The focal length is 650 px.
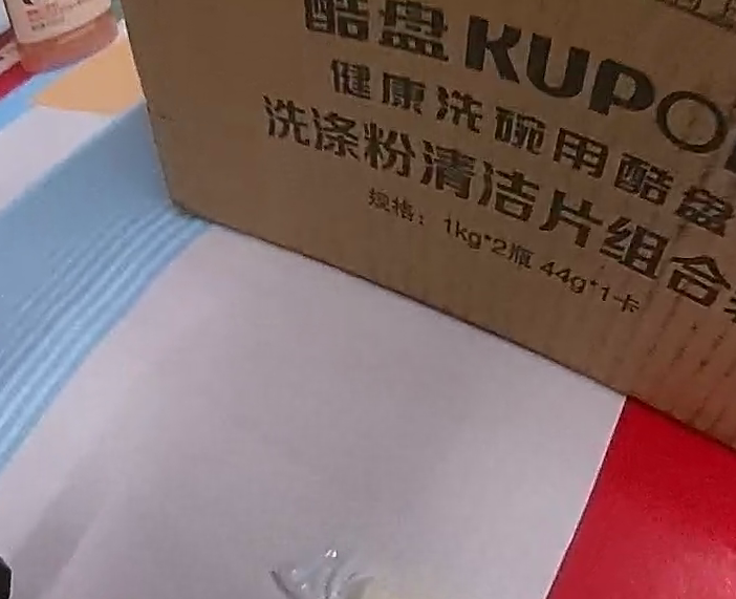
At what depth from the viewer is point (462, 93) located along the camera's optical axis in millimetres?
130

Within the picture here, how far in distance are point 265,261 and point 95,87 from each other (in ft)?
0.605

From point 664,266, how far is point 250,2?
0.362ft

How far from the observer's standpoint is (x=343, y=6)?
0.423 ft

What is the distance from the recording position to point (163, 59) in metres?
0.170

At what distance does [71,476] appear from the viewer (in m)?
0.156

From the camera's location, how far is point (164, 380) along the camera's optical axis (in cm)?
17.6

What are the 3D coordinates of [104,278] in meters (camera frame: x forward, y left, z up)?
(0.206, 0.088, 0.011)

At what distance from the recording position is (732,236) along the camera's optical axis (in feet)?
0.372

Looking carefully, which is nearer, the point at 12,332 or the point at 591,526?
the point at 591,526

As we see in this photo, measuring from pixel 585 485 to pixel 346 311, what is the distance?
0.083 meters

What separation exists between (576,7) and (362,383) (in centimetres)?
10.9

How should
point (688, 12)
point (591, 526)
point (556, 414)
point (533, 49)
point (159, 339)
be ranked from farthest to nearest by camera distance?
point (159, 339) > point (556, 414) > point (591, 526) > point (533, 49) > point (688, 12)

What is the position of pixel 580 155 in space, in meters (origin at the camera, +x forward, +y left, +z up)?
(0.124, -0.041, 0.031)

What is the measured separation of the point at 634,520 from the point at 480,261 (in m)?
0.075

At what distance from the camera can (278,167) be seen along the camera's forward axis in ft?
0.587

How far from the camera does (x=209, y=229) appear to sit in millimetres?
218

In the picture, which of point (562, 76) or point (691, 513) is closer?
point (562, 76)

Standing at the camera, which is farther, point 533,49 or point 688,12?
point 533,49

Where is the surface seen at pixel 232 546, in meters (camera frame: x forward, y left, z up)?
(0.142, 0.033, -0.056)

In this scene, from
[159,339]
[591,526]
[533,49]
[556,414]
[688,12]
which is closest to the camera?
[688,12]

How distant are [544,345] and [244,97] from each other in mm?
104

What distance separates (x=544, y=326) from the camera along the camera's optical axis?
0.166 m
